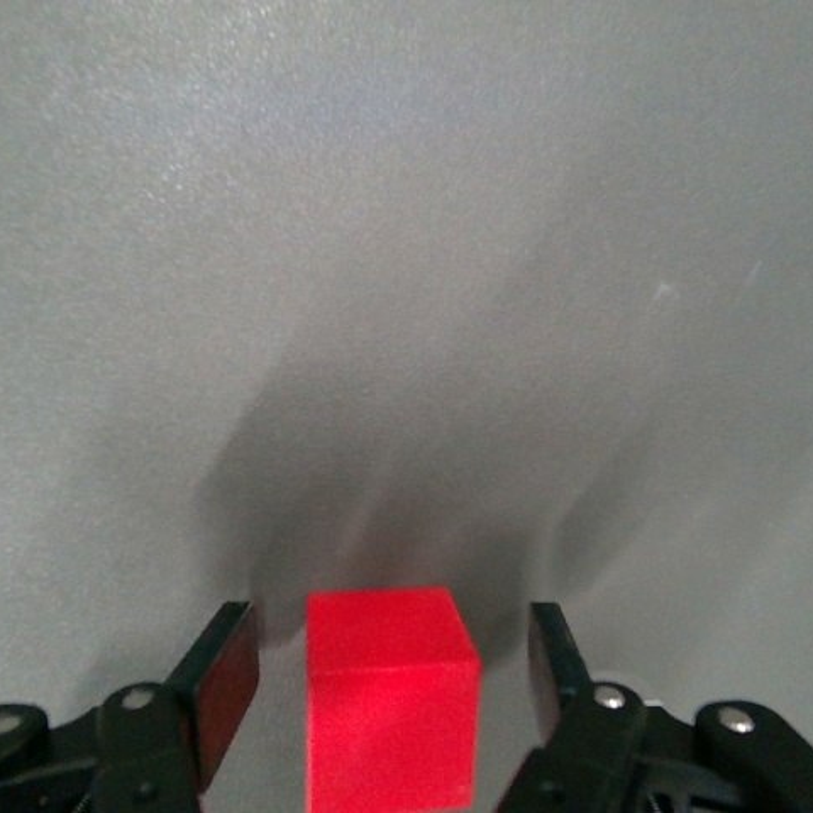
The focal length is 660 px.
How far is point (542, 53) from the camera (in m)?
0.14
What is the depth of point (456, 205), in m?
0.15
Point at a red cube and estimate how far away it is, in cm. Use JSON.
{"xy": [392, 656], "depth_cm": 12.9}
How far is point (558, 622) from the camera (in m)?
0.14
